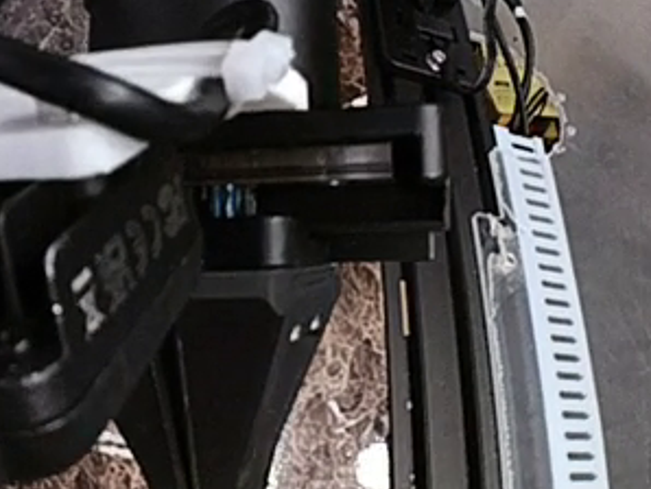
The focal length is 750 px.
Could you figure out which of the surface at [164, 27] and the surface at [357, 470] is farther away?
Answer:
the surface at [357, 470]
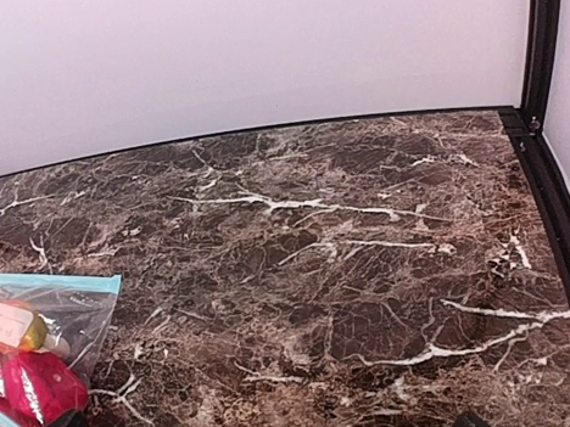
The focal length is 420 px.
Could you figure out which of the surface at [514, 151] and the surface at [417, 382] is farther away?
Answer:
the surface at [514, 151]
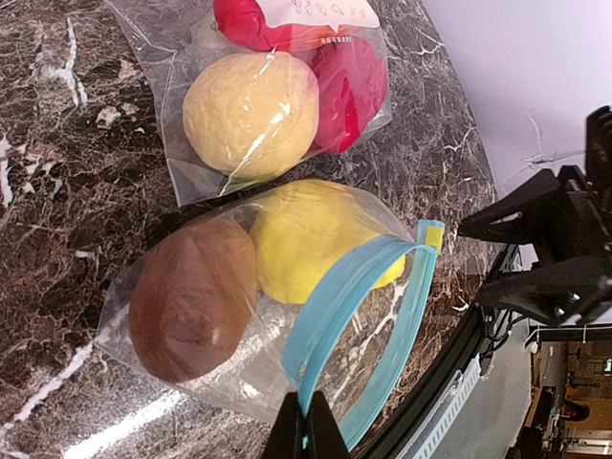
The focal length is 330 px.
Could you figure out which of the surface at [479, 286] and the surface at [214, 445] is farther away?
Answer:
the surface at [479, 286]
